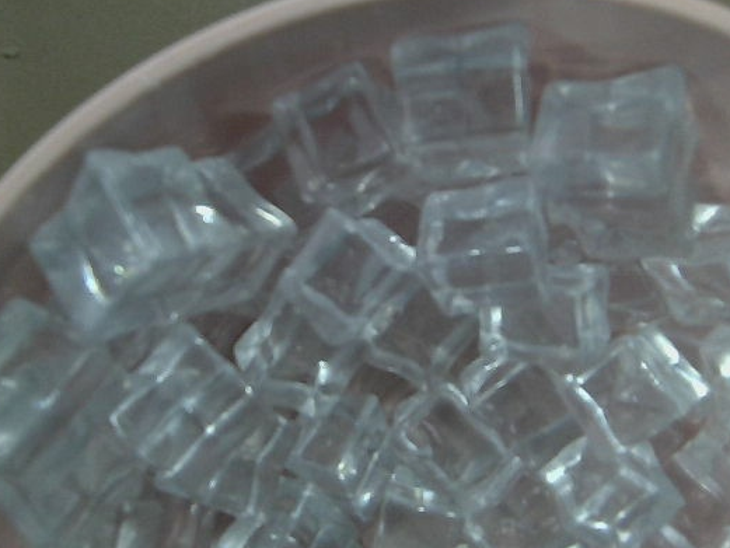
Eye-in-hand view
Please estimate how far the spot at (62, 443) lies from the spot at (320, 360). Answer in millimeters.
53 mm
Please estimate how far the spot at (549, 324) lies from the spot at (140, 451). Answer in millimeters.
85 mm
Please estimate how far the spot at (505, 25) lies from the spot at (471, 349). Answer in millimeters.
68 mm
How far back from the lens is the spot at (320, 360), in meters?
0.141 m
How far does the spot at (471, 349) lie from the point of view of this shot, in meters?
0.141 m
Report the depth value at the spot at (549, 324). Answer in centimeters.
13.3 cm
